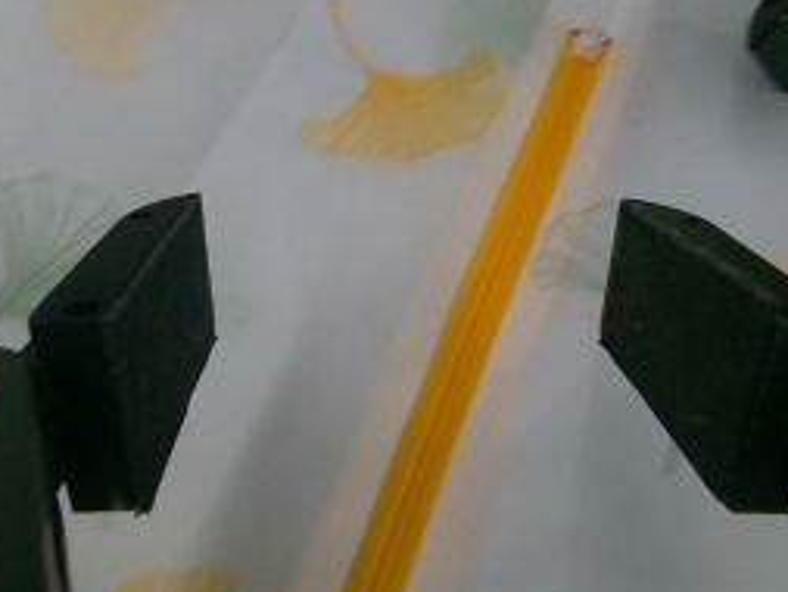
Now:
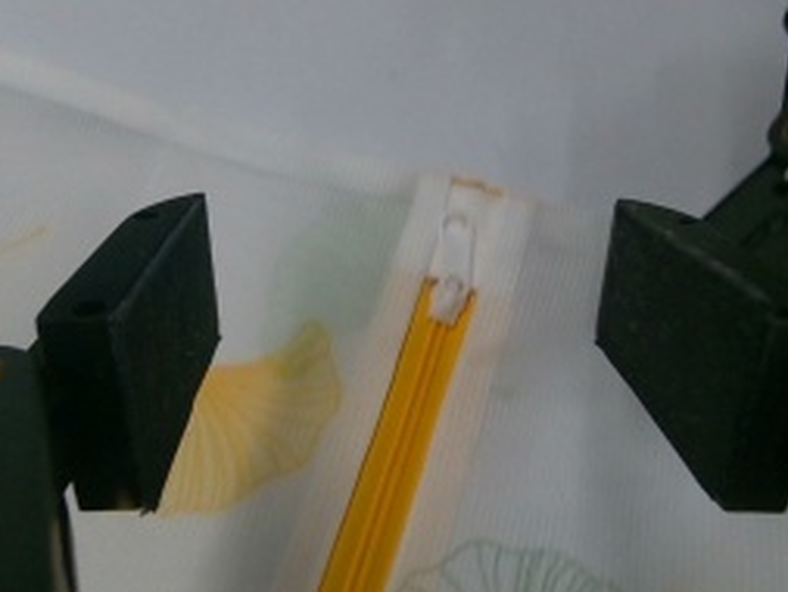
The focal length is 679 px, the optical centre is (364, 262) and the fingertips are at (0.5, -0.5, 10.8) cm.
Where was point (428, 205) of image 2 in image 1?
out of view
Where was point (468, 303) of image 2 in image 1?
[606, 48]
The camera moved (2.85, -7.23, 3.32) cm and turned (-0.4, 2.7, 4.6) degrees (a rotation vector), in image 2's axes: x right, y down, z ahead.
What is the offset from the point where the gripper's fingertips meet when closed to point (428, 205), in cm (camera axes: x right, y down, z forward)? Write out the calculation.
Same point in image 1: out of view, so can't triangulate
Depth by eye ≈ 16.1 cm
Right of the camera = (x - centre x) * depth / focal length = (428 - 364) * 16.1 / 679 = 1.5 cm
Down from the camera = (y - centre y) * depth / focal length = (205 - 262) * 16.1 / 679 = -1.4 cm
From the fingertips = (right, down, depth) - fingertips = (1.5, -1.4, 16.1) - (0.5, -0.5, 10.8) = (1.0, -0.9, 5.3) cm
Is that point where the fingertips would close? no
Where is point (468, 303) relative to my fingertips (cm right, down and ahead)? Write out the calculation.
Same point in image 1: (606, 48)
Lens distortion: small
With the camera's turn undone = (606, 48) rotated by (0.4, -2.7, -4.6) degrees = (553, 29)
Parallax in y = 29 - 303 = -274 px
Pixels from centre = 29 - 262 = -233 px
Depth = (focal length * move down - pixels from centre * move ahead) / parallax = (679 * (-7.23) - (-233) * 3.32) / (-274) = (-4909.17 - (-773.56)) / (-274) = -4135.61 / (-274) = 15.1 cm
Right of the camera = (x - centre x) * depth / focal length = (468 - 364) * 15.1 / 679 = 2.3 cm
Down from the camera = (y - centre y) * depth / focal length = (303 - 262) * 15.1 / 679 = 0.9 cm
From the fingertips = (right, down, depth) - fingertips = (2.3, 0.9, 15.1) - (0.5, -0.5, 10.8) = (1.8, 1.4, 4.3) cm
Is that point where the fingertips would close? no
